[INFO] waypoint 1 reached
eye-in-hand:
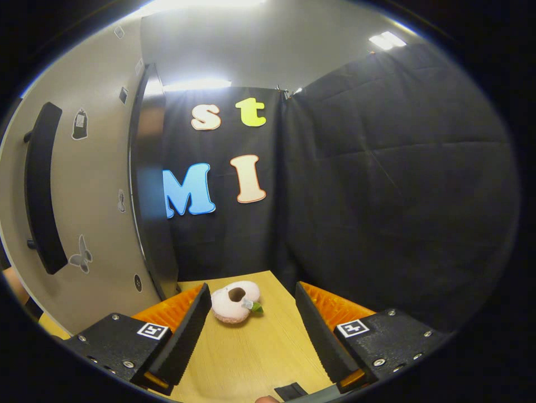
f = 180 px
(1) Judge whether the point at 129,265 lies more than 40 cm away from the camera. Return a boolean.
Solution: false
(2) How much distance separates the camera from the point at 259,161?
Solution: 102.1 cm
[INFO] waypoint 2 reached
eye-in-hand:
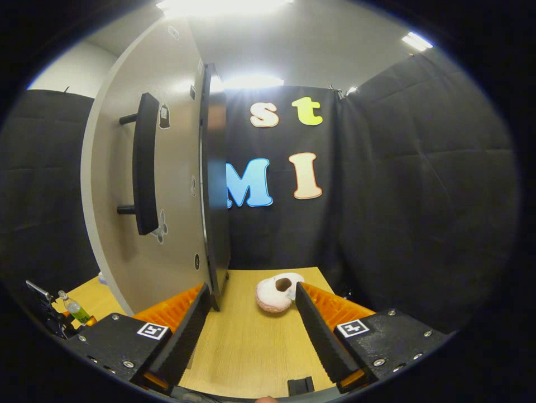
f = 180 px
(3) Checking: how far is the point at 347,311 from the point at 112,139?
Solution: 25.4 cm
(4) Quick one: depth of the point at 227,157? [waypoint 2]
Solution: 99.4 cm
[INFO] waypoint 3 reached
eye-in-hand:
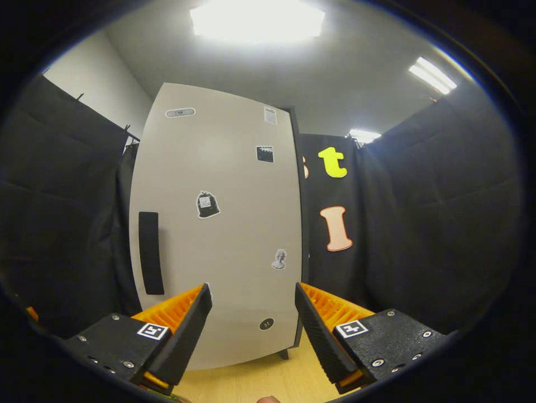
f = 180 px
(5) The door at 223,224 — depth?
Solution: 32.9 cm
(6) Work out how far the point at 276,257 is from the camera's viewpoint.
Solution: 36.7 cm
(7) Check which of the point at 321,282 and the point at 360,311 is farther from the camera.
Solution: the point at 321,282
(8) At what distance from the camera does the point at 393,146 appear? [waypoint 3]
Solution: 94.3 cm
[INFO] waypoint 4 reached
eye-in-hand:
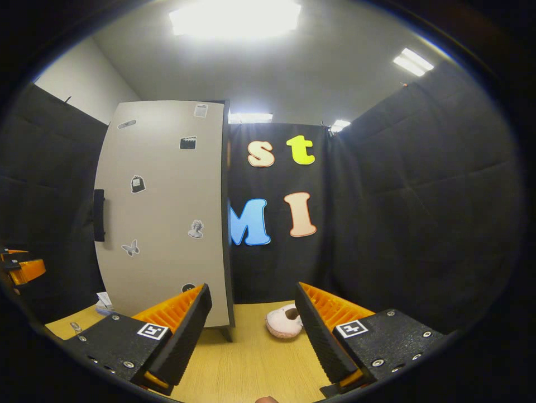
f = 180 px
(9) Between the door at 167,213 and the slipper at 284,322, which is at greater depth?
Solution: the slipper
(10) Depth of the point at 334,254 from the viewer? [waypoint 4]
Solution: 102.4 cm
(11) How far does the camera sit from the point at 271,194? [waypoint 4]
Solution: 108.9 cm
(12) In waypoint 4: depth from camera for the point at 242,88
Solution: 204.1 cm
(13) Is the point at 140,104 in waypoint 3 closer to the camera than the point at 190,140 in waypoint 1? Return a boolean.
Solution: false
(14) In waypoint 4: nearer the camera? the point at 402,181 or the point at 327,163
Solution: the point at 402,181
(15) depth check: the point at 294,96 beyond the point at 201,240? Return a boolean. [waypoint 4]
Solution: true
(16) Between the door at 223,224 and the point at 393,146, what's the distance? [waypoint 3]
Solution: 122.3 cm
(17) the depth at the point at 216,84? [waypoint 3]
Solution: 181.1 cm
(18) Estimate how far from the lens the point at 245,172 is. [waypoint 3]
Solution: 36.9 cm
